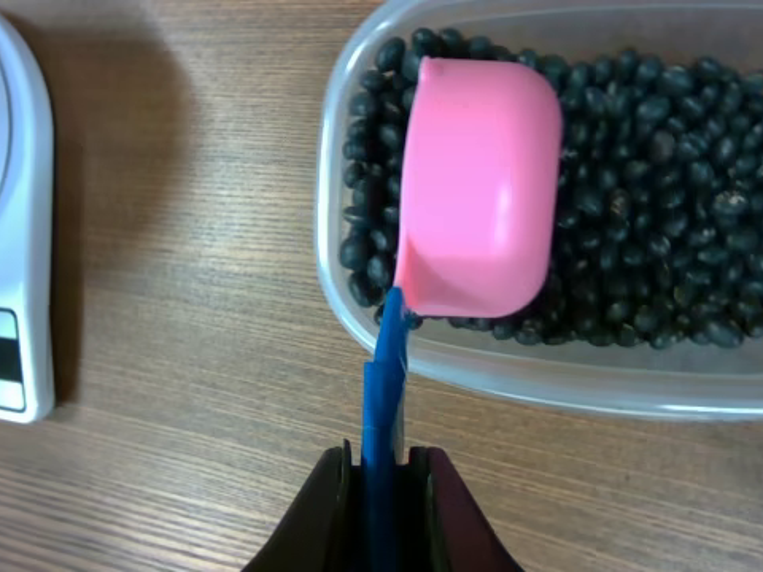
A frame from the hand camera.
Input: Let me know the length of the pink scoop. Measure in mm.
Output: My estimate is 65 mm.
Input: Looking at the picture, what's the actual width of the pink scoop, in mm?
Output: The pink scoop: about 40 mm.
